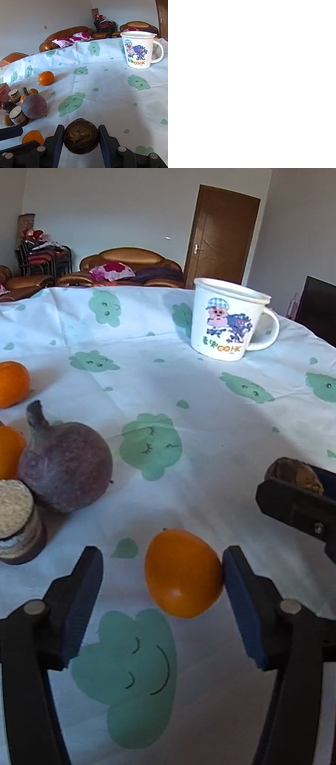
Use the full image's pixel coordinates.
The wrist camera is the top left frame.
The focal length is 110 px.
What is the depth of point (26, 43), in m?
2.172
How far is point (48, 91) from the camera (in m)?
0.271
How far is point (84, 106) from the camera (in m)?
0.196
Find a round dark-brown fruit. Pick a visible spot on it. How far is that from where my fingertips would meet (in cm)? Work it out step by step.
Where the fingertips would meet: pixel (81, 129), depth ≈ 12.9 cm
Round dark-brown fruit: pixel (81, 138), depth ≈ 9.9 cm
Ahead = object depth − fingertip depth = 9.9 − 12.9 = -3.0 cm
Right of the fingertips ≈ 0.0 cm
Down from the fingertips ≈ 0.0 cm
Total distance = √(ahead² + right² + down²) = √((-3.0)² + 0.0² + 0.0²) = 3.0 cm
